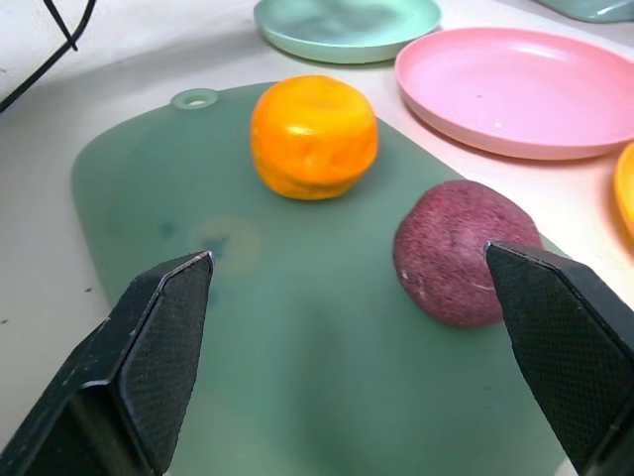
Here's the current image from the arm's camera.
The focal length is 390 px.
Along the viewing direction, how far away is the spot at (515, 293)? 8.7cm
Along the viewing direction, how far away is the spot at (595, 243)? 21.8cm
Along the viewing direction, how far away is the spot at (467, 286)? 14.5cm
